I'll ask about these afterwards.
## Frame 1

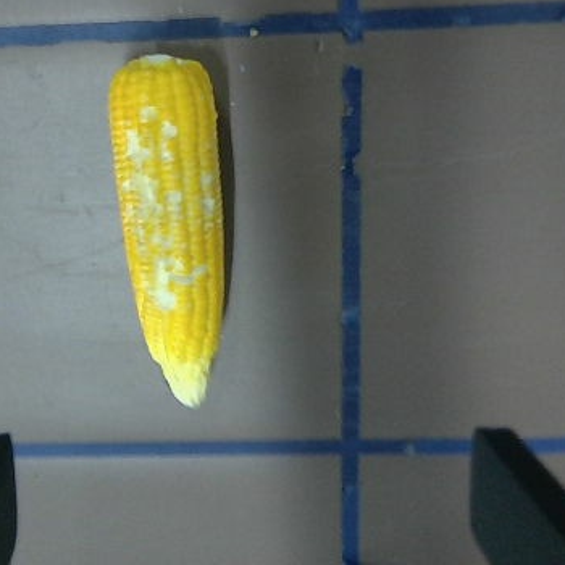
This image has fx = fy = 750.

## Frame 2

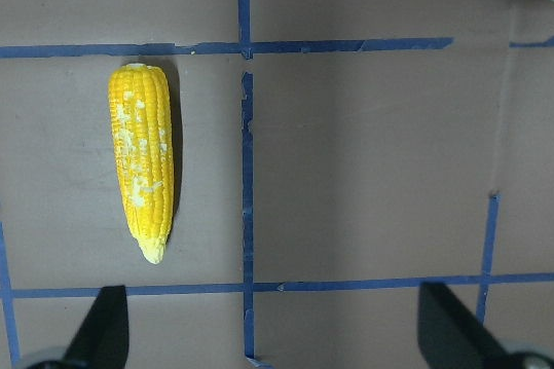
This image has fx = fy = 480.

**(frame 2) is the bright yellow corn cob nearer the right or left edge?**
left

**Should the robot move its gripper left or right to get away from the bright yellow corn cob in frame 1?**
right

